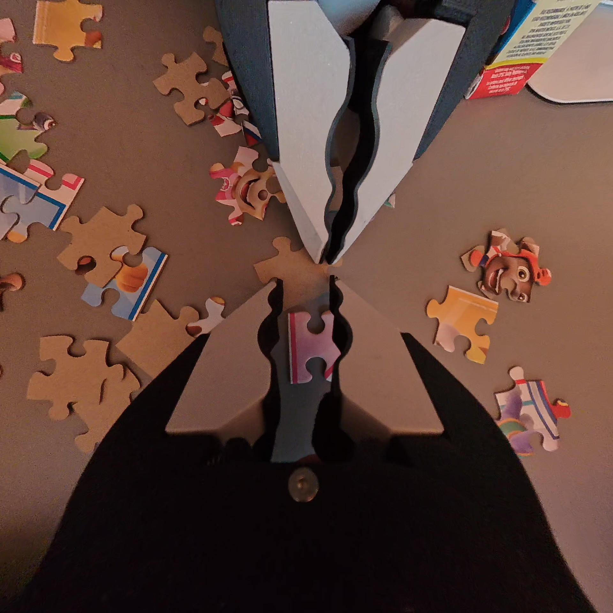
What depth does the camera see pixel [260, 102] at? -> About 3.3 inches.
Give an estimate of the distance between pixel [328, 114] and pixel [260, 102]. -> About 0.9 inches.
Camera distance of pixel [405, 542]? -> About 1.7 inches.
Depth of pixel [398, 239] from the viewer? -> About 6.5 inches.
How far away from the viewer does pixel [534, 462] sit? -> About 6.0 inches.
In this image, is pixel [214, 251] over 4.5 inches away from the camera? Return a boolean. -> True
